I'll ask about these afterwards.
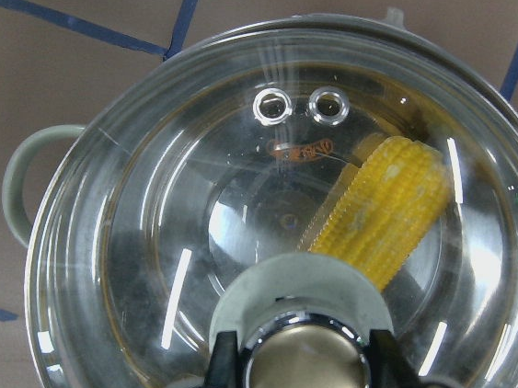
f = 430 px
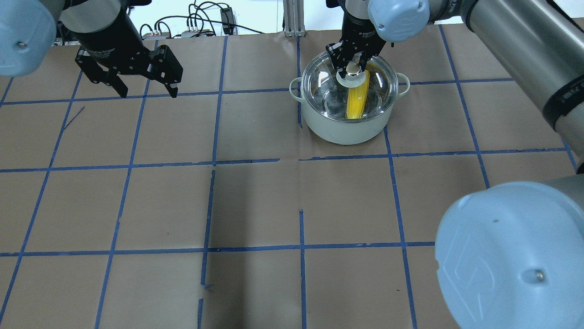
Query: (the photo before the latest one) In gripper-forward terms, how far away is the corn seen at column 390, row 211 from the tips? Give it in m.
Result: approx. 0.081 m
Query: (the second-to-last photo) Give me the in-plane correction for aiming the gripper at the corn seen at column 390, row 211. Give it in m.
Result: right by 0.054 m; up by 0.046 m
